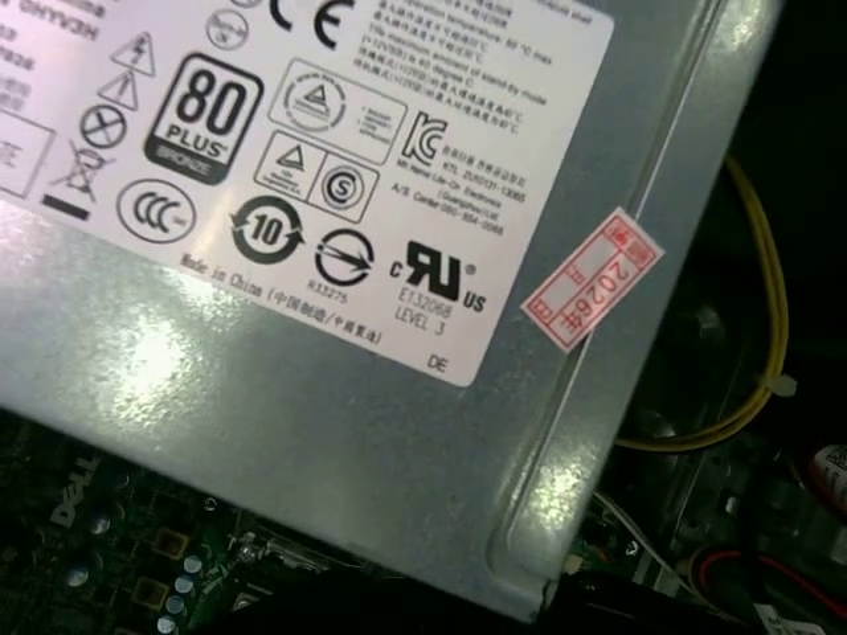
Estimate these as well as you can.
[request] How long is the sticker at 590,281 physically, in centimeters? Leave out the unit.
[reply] 1.5
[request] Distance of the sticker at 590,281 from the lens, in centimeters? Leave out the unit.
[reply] 5.4
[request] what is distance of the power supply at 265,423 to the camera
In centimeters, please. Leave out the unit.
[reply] 5.2
